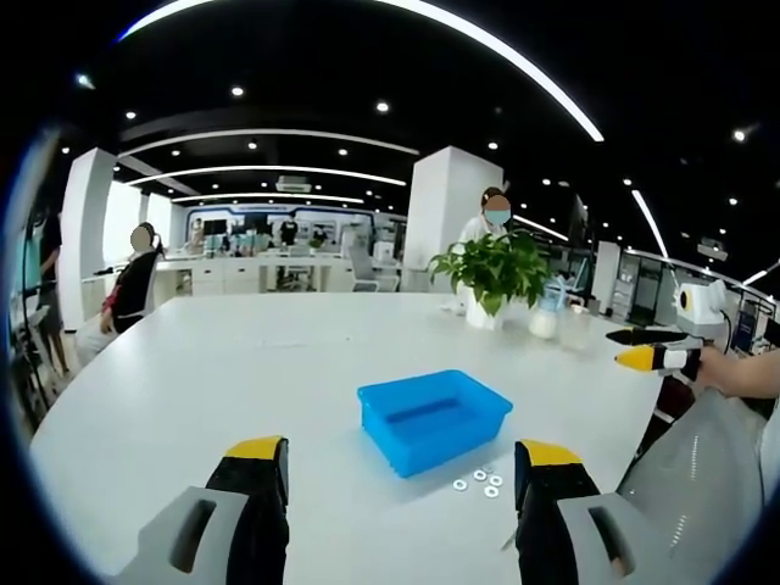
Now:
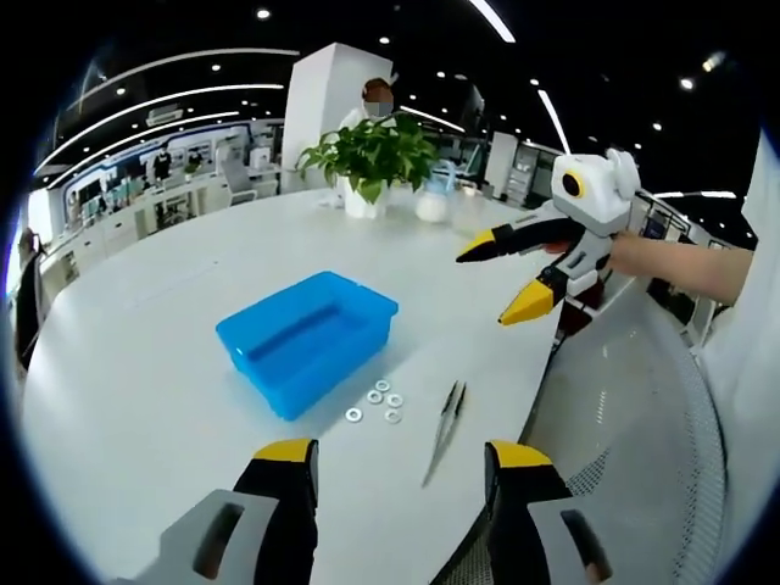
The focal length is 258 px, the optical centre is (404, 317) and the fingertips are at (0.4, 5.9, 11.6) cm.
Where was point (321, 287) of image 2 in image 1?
[448, 381]
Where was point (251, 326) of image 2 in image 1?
[389, 397]
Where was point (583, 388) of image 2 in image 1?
[649, 500]
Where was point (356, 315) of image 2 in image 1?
[473, 409]
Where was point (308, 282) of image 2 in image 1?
[439, 375]
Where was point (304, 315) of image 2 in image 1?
[431, 400]
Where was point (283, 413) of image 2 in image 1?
[400, 470]
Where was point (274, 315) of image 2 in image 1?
[408, 394]
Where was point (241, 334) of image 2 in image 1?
[380, 401]
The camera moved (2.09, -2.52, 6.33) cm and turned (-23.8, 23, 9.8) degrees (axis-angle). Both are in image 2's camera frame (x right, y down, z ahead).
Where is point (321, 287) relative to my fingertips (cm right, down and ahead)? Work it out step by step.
Same point in image 1: (448, 381)
Lens distortion: too large to triangulate
Estimated depth ≈ 32.4 cm
Right of the camera ≈ -10.9 cm
Down from the camera ≈ -4.0 cm
Offset = (right, down, depth) − fingertips = (-10.9, -4.0, 32.4) − (0.4, 5.9, 11.6) = (-11.3, -9.9, 20.8) cm
Between the fingers? no
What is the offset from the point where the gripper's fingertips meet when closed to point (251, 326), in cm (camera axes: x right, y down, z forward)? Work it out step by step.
Same point in image 1: (389, 397)
Lens distortion: too large to triangulate
Estimated depth ≈ 24.8 cm
Right of the camera ≈ -16.8 cm
Down from the camera ≈ 0.9 cm
Offset = (right, down, depth) − fingertips = (-16.8, 0.9, 24.8) − (0.4, 5.9, 11.6) = (-17.2, -5.0, 13.2) cm
Between the fingers? no
